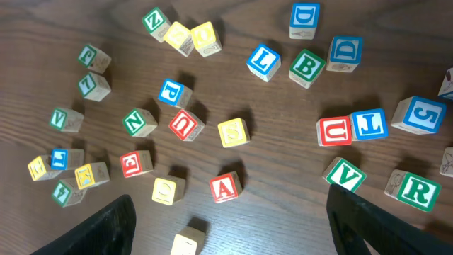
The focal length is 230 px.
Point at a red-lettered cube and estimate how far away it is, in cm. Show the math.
Position in the image: (136, 160)
Opposite edges: (133, 152), (139, 174)
Apparent size = √((139 − 133)² + (174 − 152)²) = 23 px
Physical size ≈ 3.1 cm
Depth = focal length × physical size ÷ apparent size = 230 × 3.1 ÷ 23 = 31.0 cm
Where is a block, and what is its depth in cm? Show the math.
Position in the image: (409, 188)
Opposite edges: (406, 203), (418, 176)
Apparent size = √((418 − 406)² + (203 − 176)²) = 30 px
Physical size ≈ 2.9 cm
Depth = focal length × physical size ÷ apparent size = 230 × 2.9 ÷ 30 = 22.2 cm
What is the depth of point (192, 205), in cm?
31.4
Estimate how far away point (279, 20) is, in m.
0.303
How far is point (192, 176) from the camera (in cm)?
31.8
